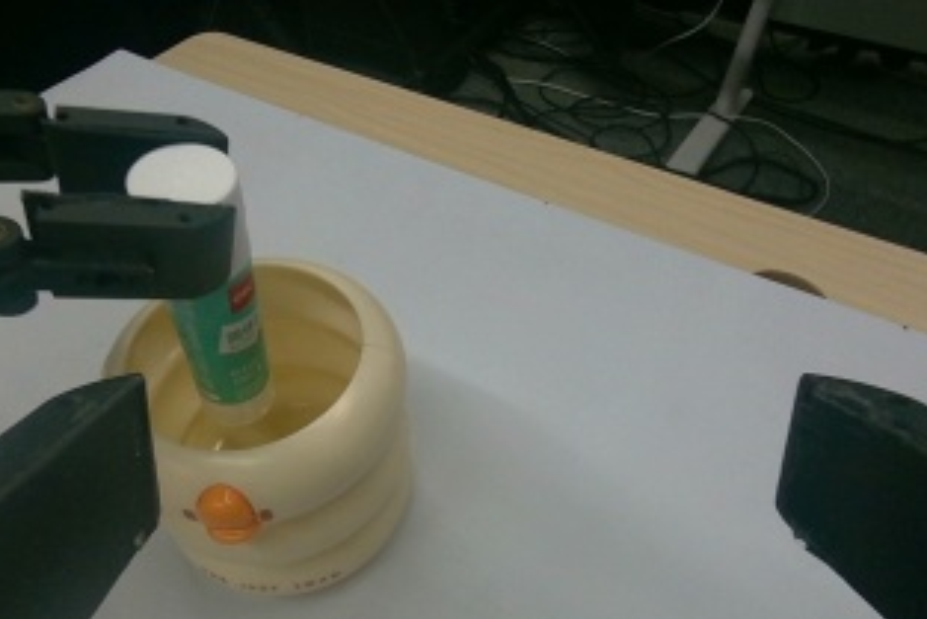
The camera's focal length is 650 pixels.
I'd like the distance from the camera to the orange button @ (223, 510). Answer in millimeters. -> 182 mm
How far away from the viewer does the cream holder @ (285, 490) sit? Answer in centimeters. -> 18.7 cm
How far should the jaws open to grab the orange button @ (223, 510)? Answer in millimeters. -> 14 mm
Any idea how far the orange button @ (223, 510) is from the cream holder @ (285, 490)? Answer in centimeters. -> 1.8 cm
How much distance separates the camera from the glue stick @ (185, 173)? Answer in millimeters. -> 152 mm
